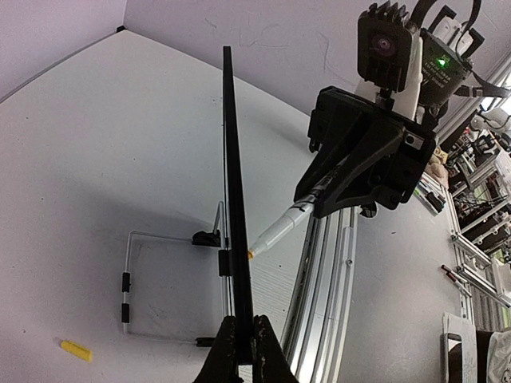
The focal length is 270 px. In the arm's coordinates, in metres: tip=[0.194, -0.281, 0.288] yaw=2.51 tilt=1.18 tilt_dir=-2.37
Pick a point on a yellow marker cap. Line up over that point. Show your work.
Yellow marker cap: pixel (81, 351)
Spot straight below the gripper: (171, 358)
Gap right in the picture ≈ -0.120 m
Gap up in the picture ≈ -0.016 m (as if seen from straight overhead; perspective puts the point's pixel above the landing spot)
Picture right, in the arm's axes = (cos(yaw), sin(yaw)) = (cos(2.51), sin(2.51)) = (-0.807, 0.590)
Picture up, in the arm's axes = (-sin(yaw), cos(yaw)) = (-0.590, -0.807)
Move = gap right × picture right + gap up × picture up = -0.120 × (-0.807, 0.590) + (-0.016) × (-0.590, -0.807) = (0.106, -0.058) m
New position = tip + move = (0.194, -0.281) + (0.106, -0.058) = (0.300, -0.339) m
Distance to move = √(0.106² + (-0.058)²) = 0.121 m
Lined up already (within 0.02 m)? 0.121 ≥ 0.02, so no
